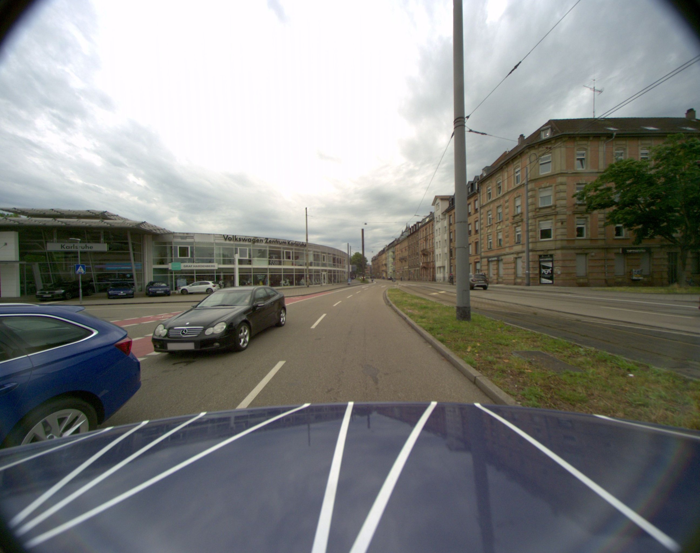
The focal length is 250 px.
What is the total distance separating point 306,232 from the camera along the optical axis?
126 ft

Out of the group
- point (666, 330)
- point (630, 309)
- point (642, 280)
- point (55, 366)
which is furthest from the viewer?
point (642, 280)

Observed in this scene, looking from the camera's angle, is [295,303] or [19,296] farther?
[19,296]

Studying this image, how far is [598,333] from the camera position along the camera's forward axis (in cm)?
682

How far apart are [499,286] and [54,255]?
49996 millimetres

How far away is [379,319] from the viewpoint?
9.36 meters

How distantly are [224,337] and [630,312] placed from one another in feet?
49.0

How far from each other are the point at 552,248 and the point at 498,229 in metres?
8.52

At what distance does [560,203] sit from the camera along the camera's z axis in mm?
25140

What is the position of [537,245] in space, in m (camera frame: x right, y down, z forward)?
(20.11, -3.69, 26.50)

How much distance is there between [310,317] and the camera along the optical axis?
10.7 metres

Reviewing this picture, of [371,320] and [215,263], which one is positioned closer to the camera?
[371,320]

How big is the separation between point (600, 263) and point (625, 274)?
3.19 metres

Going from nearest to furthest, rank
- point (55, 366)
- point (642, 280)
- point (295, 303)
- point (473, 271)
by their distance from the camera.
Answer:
1. point (55, 366)
2. point (295, 303)
3. point (642, 280)
4. point (473, 271)

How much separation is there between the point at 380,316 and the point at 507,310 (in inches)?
236

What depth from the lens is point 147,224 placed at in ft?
78.3

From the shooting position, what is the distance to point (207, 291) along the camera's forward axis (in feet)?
89.2

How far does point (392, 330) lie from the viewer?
24.5 ft

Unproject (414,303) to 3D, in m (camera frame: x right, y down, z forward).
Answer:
(3.35, 1.29, 13.14)

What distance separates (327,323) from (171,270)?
29671 mm

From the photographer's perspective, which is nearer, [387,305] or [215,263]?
[387,305]

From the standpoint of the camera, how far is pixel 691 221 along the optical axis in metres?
17.4

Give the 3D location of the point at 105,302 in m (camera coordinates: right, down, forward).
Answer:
(-20.96, 1.94, 20.94)
